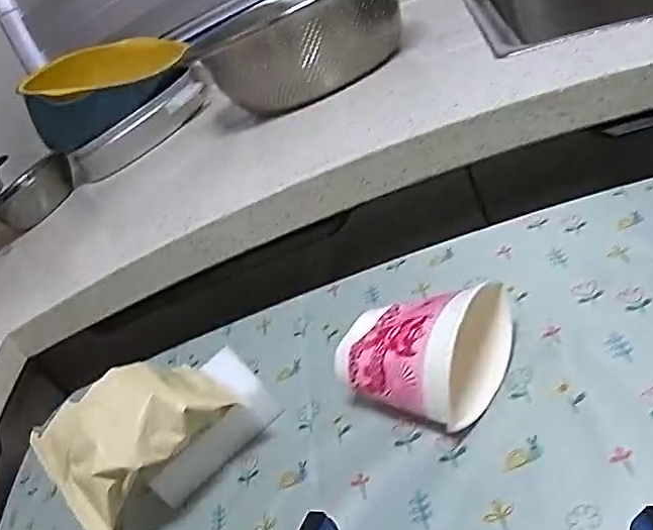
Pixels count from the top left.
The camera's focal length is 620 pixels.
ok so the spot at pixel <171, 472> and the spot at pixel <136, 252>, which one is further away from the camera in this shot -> The spot at pixel <136, 252>, it's more distant.
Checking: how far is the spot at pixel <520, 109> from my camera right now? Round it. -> I'd estimate 46 cm.
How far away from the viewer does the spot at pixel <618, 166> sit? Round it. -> That's 48 cm.
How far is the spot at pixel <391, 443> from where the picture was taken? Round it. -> Maybe 33 cm.
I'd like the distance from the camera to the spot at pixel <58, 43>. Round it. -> Roughly 108 cm.
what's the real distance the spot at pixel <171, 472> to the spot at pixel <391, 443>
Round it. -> It's about 14 cm.
